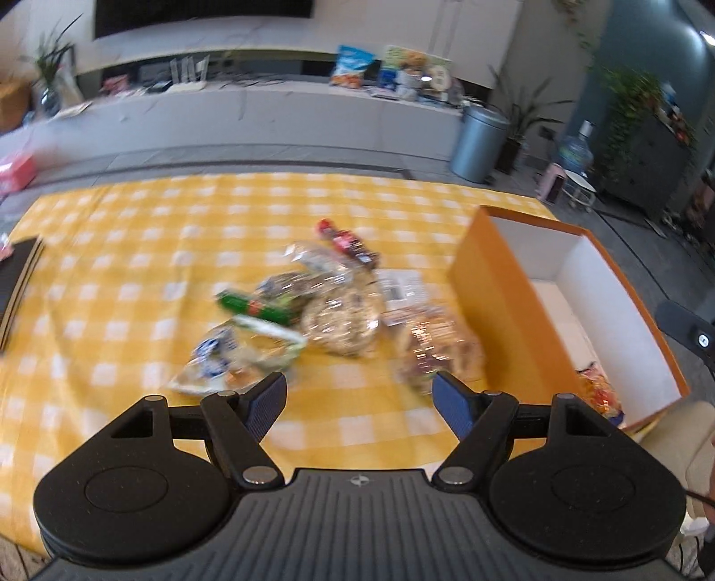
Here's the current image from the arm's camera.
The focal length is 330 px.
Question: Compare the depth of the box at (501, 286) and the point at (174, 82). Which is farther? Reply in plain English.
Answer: Between the box at (501, 286) and the point at (174, 82), the object deeper in the scene is the point at (174, 82).

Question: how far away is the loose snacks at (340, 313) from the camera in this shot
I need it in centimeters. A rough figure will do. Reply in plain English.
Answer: Looking through the camera, the loose snacks at (340, 313) is about 34 centimeters away.

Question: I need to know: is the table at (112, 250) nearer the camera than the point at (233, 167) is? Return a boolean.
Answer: True

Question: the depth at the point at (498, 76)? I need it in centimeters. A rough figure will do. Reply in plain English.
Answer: Seen from the camera, the point at (498, 76) lies at a depth of 160 centimeters.

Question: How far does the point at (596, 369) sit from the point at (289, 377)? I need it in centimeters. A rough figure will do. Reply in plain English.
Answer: The estimated distance from the point at (596, 369) to the point at (289, 377) is 37 centimeters.

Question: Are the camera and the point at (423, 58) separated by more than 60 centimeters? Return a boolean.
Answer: True

